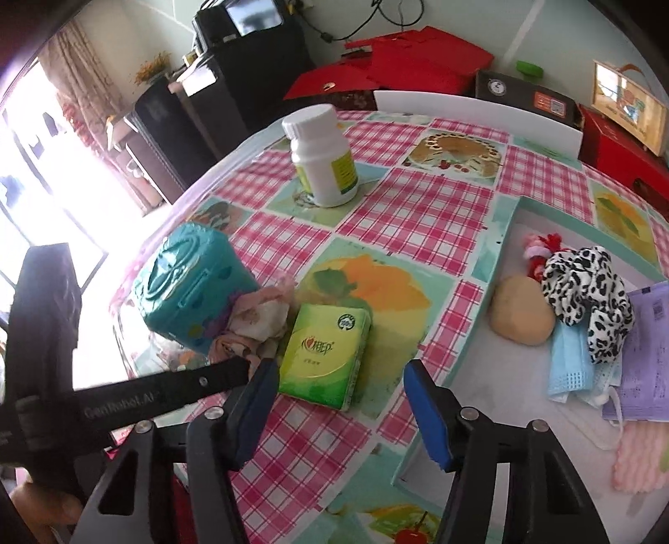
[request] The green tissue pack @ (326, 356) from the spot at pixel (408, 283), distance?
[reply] ~8.4 centimeters
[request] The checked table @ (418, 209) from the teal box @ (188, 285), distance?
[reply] ~20.7 centimeters
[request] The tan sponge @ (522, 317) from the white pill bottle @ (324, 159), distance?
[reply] ~20.7 centimeters
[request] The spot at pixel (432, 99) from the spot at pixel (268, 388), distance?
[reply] ~50.8 centimeters
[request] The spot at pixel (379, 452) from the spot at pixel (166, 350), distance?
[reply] ~22.8 centimeters
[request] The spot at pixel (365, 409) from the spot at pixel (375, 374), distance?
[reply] ~2.4 centimeters
